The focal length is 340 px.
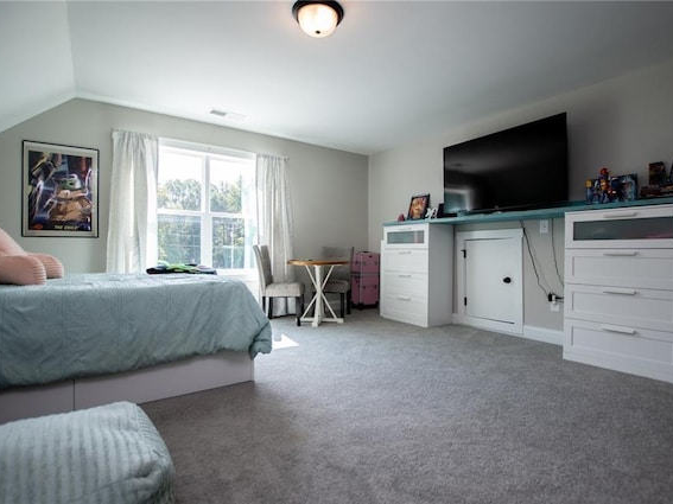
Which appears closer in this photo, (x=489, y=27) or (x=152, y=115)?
(x=489, y=27)

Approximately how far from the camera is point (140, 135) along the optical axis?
3.88m

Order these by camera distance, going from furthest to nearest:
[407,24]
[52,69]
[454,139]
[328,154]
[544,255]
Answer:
[328,154] → [454,139] → [544,255] → [52,69] → [407,24]

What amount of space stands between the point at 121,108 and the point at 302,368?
3.41 metres

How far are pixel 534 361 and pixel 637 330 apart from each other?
72 cm

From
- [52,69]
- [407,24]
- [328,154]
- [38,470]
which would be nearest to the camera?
[38,470]

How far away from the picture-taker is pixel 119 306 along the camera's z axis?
187 centimetres

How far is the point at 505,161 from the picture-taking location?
11.3 ft

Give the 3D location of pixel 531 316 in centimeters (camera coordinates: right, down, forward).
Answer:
(201, 66, 350)

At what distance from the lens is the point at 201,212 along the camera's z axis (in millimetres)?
4387

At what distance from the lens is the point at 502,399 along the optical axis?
2.02 metres

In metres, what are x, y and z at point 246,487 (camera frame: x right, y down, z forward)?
(-0.33, 0.87, 1.28)

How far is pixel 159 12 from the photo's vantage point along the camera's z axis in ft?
7.45

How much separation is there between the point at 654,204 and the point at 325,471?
2.72 metres

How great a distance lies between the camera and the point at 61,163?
3.51 metres

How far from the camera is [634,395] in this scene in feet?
6.71

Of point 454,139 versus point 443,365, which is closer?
point 443,365

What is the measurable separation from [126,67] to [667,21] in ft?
13.2

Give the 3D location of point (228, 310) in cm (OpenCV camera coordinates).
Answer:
(-68, 37, 220)

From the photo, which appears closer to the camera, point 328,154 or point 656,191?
point 656,191

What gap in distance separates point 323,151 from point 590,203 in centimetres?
354

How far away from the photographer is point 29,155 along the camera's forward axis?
337 centimetres

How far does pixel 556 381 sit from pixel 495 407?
2.32 feet
